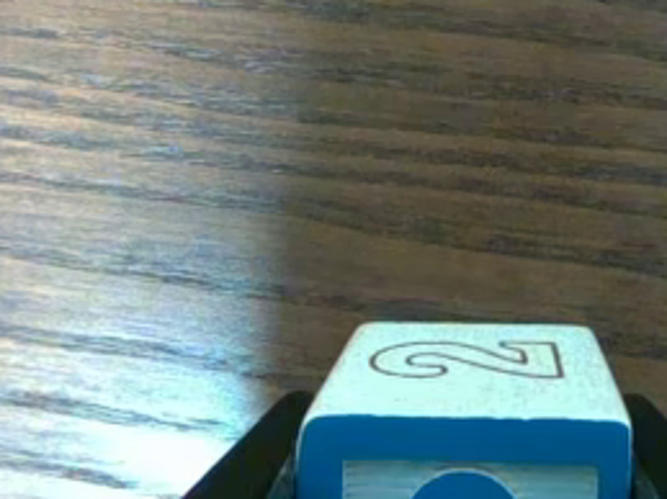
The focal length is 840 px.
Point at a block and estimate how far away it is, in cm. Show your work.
Position in the image: (464, 446)
Opposite edges: (297, 464), (629, 464)
Size in the image = 629 - 297 = 332 px
Real size ~ 3.0 cm
Depth = focal length * real size / size in the image = 840 * 3.0 / 332 = 7.6 cm
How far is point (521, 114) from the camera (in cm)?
10.3
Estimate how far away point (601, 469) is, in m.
0.074
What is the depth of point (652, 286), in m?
0.103
